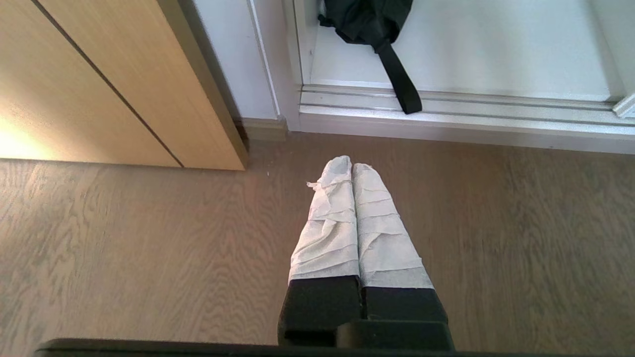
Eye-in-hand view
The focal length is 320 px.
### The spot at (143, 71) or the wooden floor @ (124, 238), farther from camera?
wooden floor @ (124, 238)

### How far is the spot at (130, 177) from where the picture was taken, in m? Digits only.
0.815

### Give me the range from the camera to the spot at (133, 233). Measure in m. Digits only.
0.750

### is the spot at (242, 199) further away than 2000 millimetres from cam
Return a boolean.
false

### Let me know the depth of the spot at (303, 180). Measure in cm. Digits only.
80.2

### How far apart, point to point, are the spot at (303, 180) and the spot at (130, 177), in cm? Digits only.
44.6

